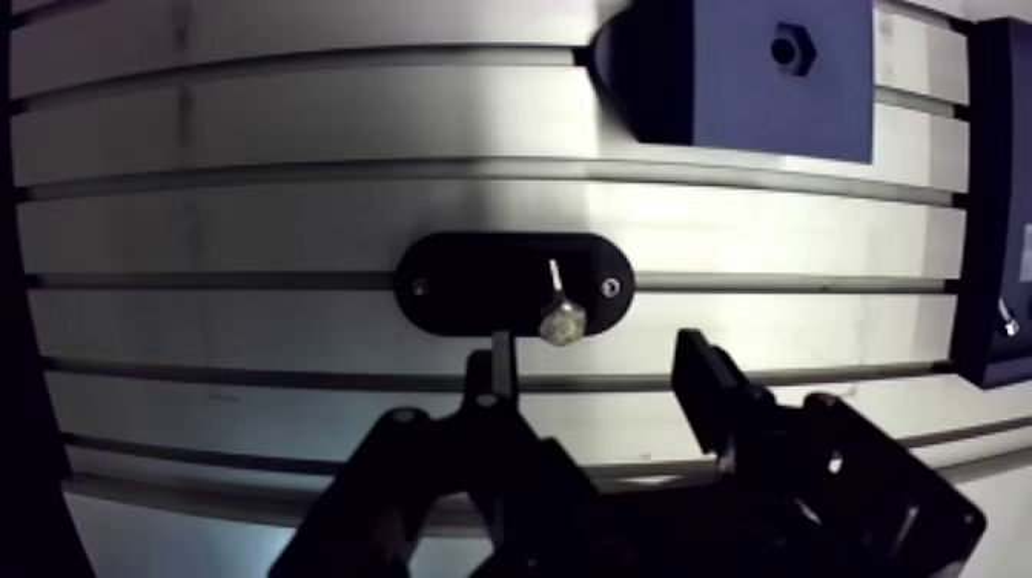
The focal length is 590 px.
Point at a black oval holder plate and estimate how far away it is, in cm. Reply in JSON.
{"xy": [470, 275], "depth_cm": 24.9}
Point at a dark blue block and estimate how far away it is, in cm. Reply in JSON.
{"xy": [725, 73], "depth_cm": 17.3}
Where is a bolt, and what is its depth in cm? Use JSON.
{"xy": [610, 286], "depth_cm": 25.3}
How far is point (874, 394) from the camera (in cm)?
28.0
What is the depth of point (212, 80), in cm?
23.7
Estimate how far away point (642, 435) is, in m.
0.28
